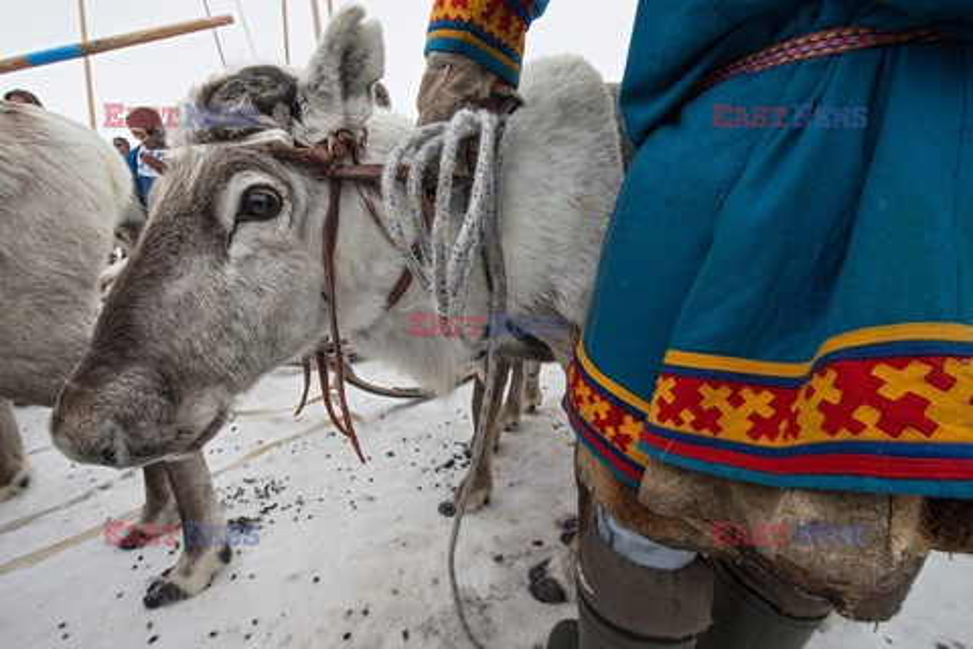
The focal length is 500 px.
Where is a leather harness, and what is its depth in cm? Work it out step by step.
Location: (363, 181)
Edges: (343, 132), (359, 457)
Apparent size = √((359 - 343)² + (457 - 132)²) = 325 px
Actual size ≈ 42.0 cm
Distance = focal length · actual size / apparent size = 500 · 42.0 / 325 = 64.6 cm
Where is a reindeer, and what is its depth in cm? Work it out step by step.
Location: (272, 270)
Edges: (53, 420), (609, 96)
Apparent size = √((609 - 53)² + (420 - 96)²) = 644 px
Actual size ≈ 82.9 cm
Distance = focal length · actual size / apparent size = 500 · 82.9 / 644 = 64.4 cm
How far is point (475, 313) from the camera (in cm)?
73.8
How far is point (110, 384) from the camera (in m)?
0.602
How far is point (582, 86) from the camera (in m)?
0.745
